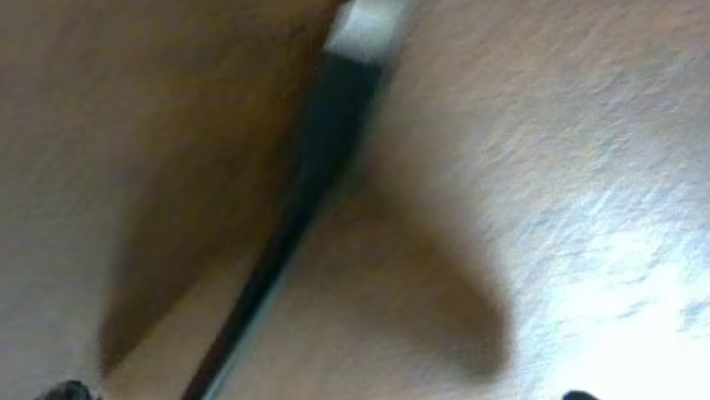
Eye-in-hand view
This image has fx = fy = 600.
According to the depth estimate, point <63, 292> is 9 centimetres from the camera.
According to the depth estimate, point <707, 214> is 10 centimetres from the camera.
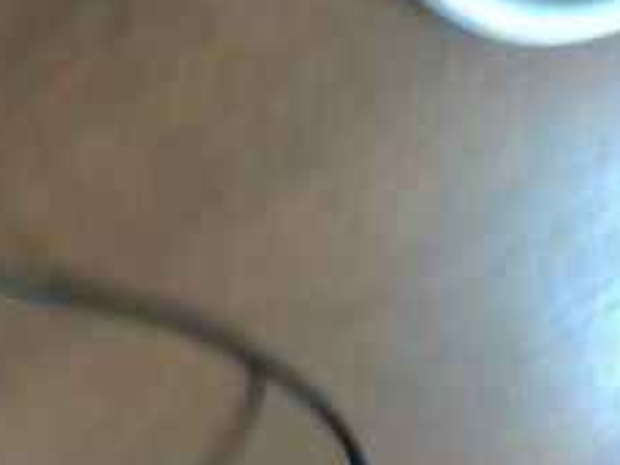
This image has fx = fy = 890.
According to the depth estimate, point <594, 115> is 26 centimetres from the camera.
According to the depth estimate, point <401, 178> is 26 centimetres from the camera.
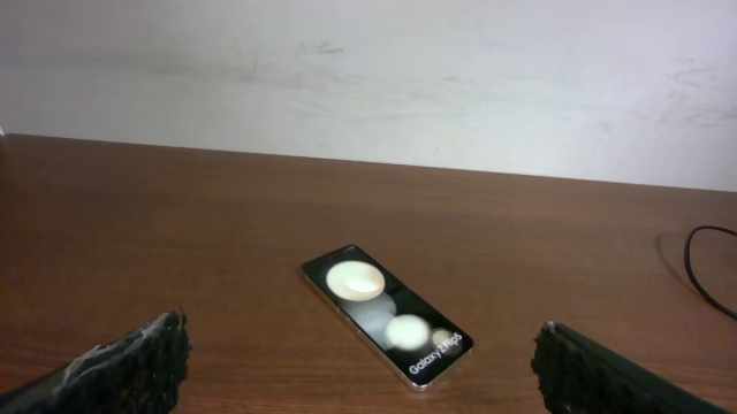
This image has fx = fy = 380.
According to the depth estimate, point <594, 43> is 54 centimetres from the camera.
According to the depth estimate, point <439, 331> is 32 centimetres from the camera.
